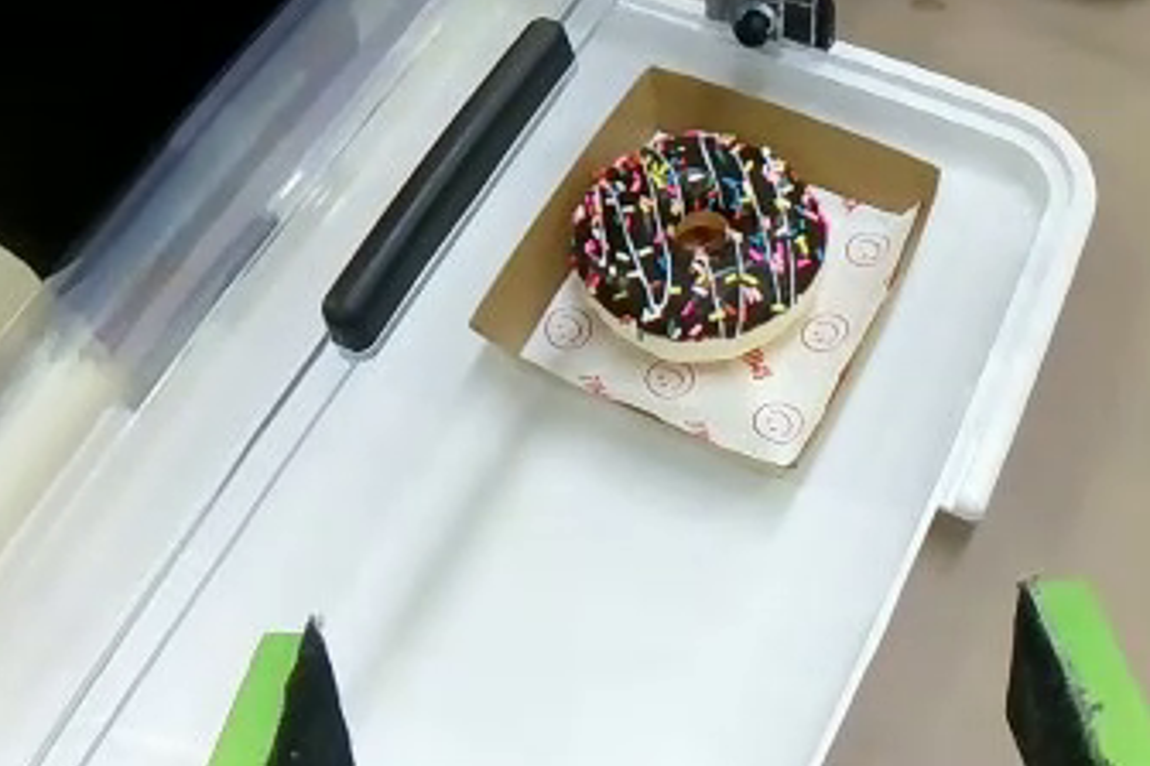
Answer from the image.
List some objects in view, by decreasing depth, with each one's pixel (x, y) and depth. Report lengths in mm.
1. brown cardboard tray: [829, 155]; 487 mm
2. chocolate donut: [693, 244]; 446 mm

